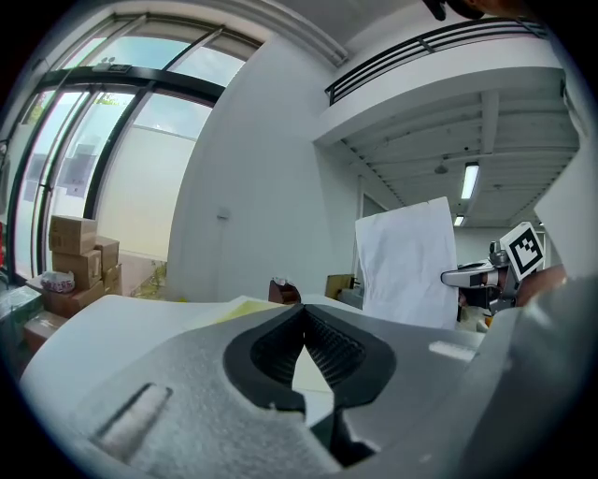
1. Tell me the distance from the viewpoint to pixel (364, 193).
That's 2316 mm.
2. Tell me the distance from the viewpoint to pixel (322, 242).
That's 1727 mm.
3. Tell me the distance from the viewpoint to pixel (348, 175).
That's 2050 mm.
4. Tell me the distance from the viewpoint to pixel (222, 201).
That's 1043 mm.
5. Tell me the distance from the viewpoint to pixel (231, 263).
That's 1097 mm.
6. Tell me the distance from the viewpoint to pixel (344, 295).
That's 1796 mm.
